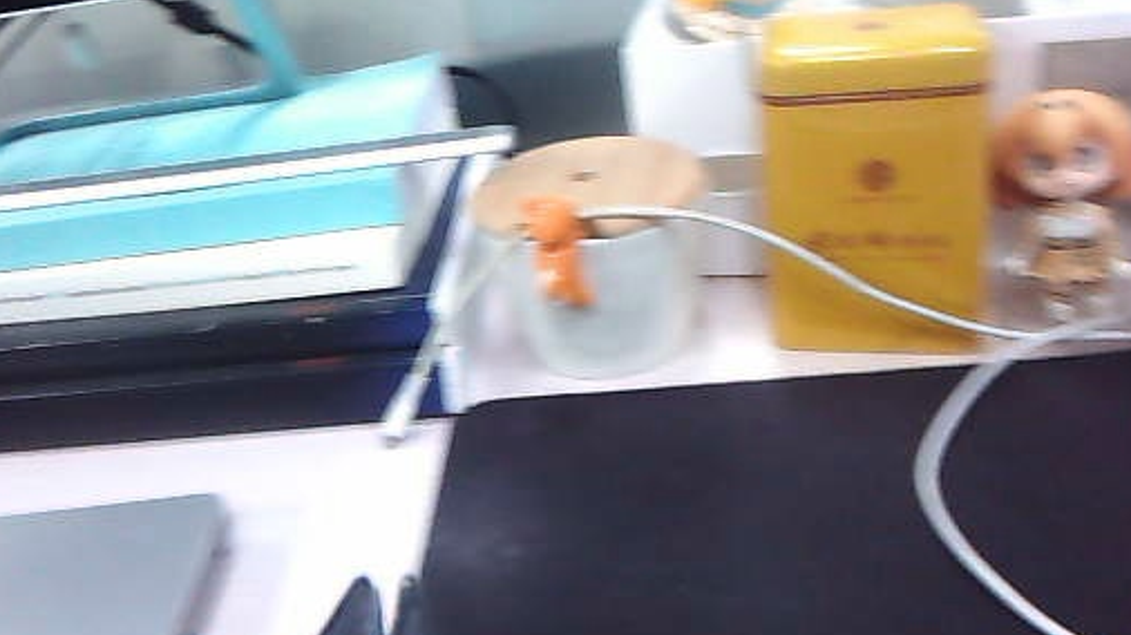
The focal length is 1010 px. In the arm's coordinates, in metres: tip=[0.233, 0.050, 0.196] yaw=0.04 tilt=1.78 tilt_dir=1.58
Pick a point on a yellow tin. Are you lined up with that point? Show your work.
Yellow tin: pixel (877, 171)
Going straight down, the gripper lands: below the image
Offset right in the image ≈ 0.143 m
Offset up in the image ≈ 0.304 m
Image right, in the arm's axes = (cos(yaw), sin(yaw)) = (cos(0.04), sin(0.04)) = (0.999, 0.040)
Image up, in the arm's axes = (-sin(yaw), cos(yaw)) = (-0.040, 0.999)
Move = offset right × image right + offset up × image up = 0.143 × (0.999, 0.040) + 0.304 × (-0.040, 0.999) = (0.131, 0.309) m
Goal = tip + move = (0.233, 0.050) + (0.131, 0.309) = (0.364, 0.359) m
Length of the move = √(0.131² + 0.309²) = 0.336 m
Lined up (within 0.02 m)? 0.336 ≥ 0.02, so no
